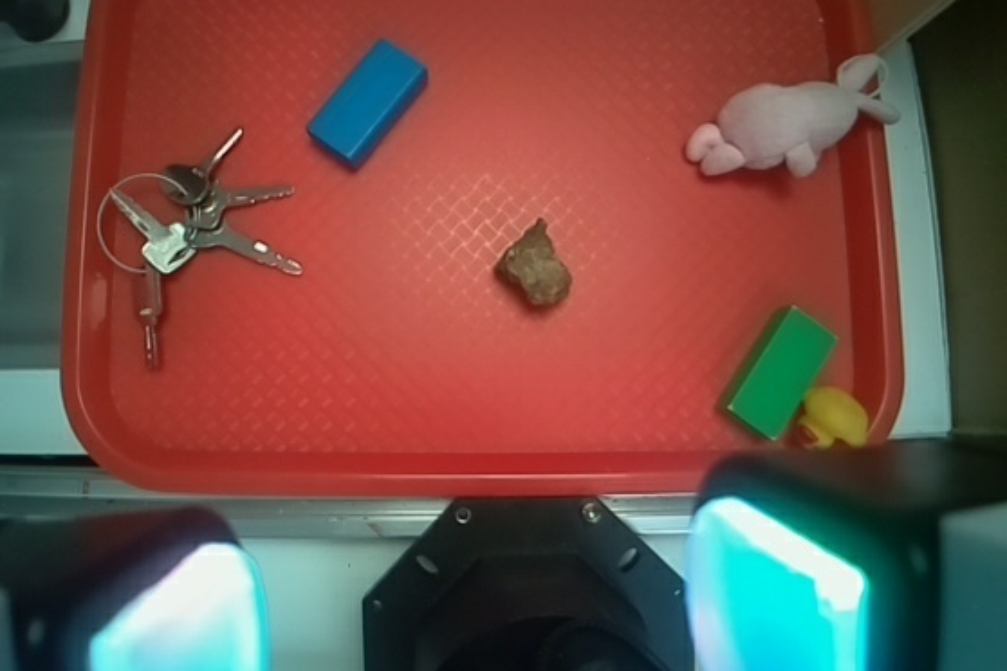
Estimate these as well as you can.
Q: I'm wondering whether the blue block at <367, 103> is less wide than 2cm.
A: No
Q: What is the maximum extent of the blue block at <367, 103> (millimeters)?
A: 63
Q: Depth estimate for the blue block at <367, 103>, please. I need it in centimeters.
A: 29.3
